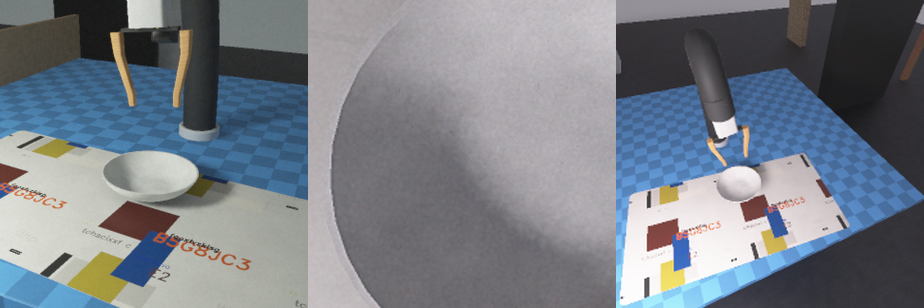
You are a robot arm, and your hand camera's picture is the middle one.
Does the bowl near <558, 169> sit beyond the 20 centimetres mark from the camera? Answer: yes
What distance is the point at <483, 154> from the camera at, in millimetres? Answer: 241 millimetres
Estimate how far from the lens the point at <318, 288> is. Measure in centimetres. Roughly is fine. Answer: 27 centimetres
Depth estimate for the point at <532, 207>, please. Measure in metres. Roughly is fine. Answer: 0.25 metres
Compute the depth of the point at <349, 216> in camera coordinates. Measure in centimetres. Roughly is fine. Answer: 23 centimetres
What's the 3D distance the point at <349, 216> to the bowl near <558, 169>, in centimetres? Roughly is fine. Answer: 8 centimetres
